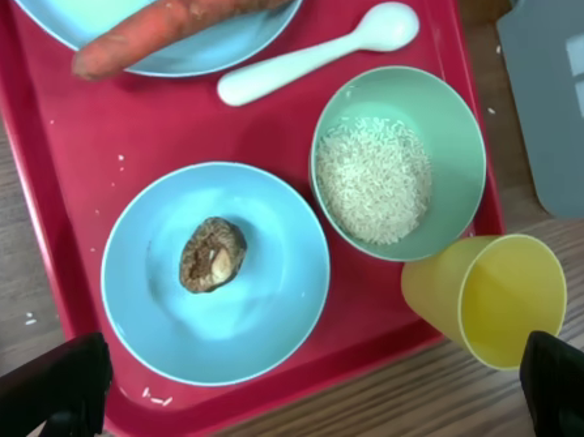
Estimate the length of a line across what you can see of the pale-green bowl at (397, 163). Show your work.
Actual size ≈ 12.0 cm
Opposite edges: (397, 67), (397, 260)
Size in pixels = 260 - 67 = 193 px
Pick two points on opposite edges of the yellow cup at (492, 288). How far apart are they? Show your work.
Actual size ≈ 7.7 cm
Opposite edges: (445, 336), (540, 241)
Size in pixels = sqrt((540 - 445)^2 + (336 - 241)^2) = 134 px
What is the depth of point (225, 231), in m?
0.24
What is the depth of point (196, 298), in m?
0.26
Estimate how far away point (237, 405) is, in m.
0.27
